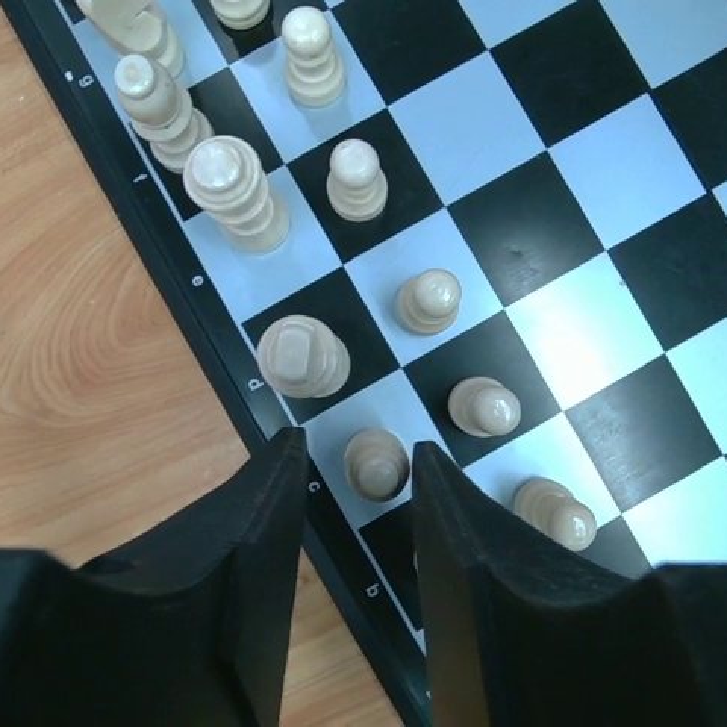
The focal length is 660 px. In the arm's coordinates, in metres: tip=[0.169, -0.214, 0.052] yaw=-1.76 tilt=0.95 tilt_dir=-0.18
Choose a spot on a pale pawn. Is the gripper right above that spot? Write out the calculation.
Pale pawn: pixel (355, 180)
Spot straight below the gripper: (357, 448)
Gap right in the picture ≈ -0.002 m
Gap up in the picture ≈ 0.062 m
Picture right, in the arm's axes = (cos(yaw), sin(yaw)) = (cos(-1.76), sin(-1.76)) = (-0.188, -0.982)
Picture up, in the arm's axes = (-sin(yaw), cos(yaw)) = (0.982, -0.188)
Move = gap right * picture right + gap up * picture up = -0.002 * (-0.188, -0.982) + 0.062 * (0.982, -0.188) = (0.061, -0.010) m
New position = tip + move = (0.169, -0.214) + (0.061, -0.010) = (0.230, -0.224) m
Distance to move = sqrt(0.061^2 + (-0.010)^2) = 0.062 m
Lined up (within 0.02 m)? 0.062 >= 0.02, so no
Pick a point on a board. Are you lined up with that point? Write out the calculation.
Board: pixel (689, 173)
Spot straight below the gripper: (357, 448)
Gap right in the picture ≈ 0.087 m
Gap up in the picture ≈ 0.075 m
Picture right, in the arm's axes = (cos(yaw), sin(yaw)) = (cos(-1.76), sin(-1.76)) = (-0.188, -0.982)
Picture up, in the arm's axes = (-sin(yaw), cos(yaw)) = (0.982, -0.188)
Move = gap right * picture right + gap up * picture up = 0.087 * (-0.188, -0.982) + 0.075 * (0.982, -0.188) = (0.057, -0.100) m
New position = tip + move = (0.169, -0.214) + (0.057, -0.100) = (0.226, -0.314) m
Distance to move = sqrt(0.057^2 + (-0.100)^2) = 0.115 m
Lined up (within 0.02 m)? 0.115 >= 0.02, so no
